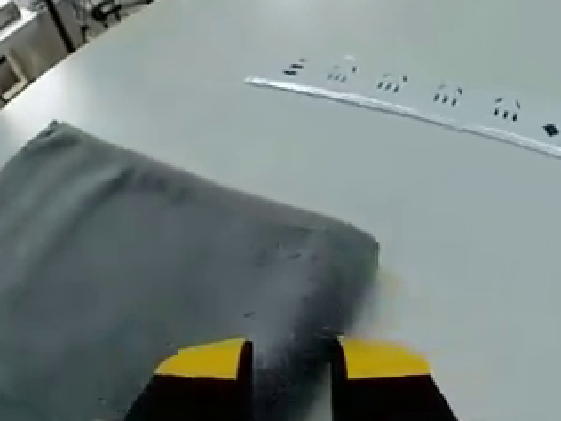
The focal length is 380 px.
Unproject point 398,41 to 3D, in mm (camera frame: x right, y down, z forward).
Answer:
(102, -143, 287)

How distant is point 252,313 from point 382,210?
3.20 inches

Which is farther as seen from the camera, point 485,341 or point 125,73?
point 125,73

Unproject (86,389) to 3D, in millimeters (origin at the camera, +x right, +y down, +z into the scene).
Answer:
(-94, 90, 150)

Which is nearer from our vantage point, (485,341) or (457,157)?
(485,341)

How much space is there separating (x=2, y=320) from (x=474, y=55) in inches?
15.53

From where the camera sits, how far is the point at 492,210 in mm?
163

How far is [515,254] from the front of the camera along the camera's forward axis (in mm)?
145

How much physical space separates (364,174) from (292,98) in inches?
3.88

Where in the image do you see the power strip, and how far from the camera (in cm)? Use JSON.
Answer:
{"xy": [441, 105], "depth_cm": 22.1}

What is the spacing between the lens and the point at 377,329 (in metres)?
0.14

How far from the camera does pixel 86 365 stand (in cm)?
16.0

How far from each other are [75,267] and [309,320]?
153 millimetres

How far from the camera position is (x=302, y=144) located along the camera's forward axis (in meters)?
0.23

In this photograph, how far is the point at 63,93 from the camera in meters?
0.42

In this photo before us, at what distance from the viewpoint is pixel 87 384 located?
15.2cm

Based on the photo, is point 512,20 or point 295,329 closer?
point 295,329

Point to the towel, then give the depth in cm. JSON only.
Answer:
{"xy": [86, 292], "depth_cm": 19.1}

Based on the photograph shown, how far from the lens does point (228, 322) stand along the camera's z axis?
154 millimetres
